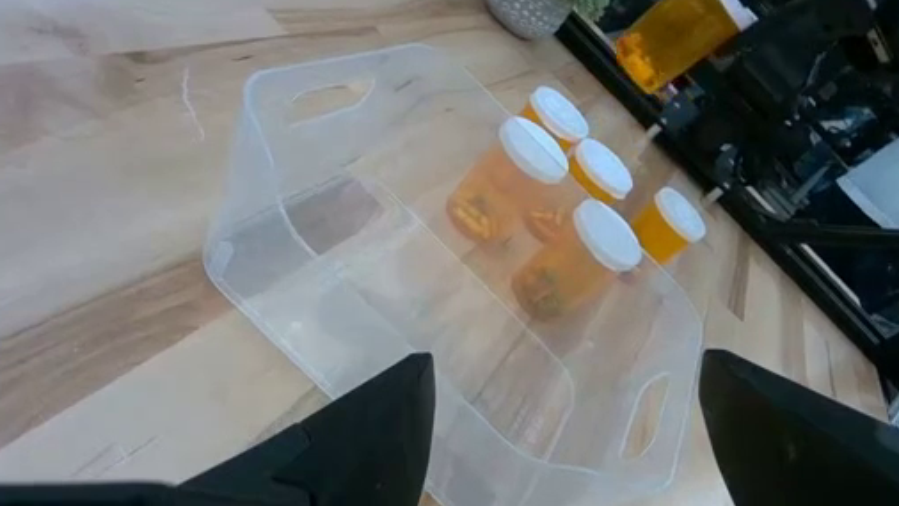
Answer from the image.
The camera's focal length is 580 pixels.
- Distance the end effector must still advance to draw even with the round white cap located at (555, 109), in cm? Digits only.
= 29
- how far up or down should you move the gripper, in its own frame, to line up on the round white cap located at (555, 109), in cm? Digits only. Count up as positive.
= +3
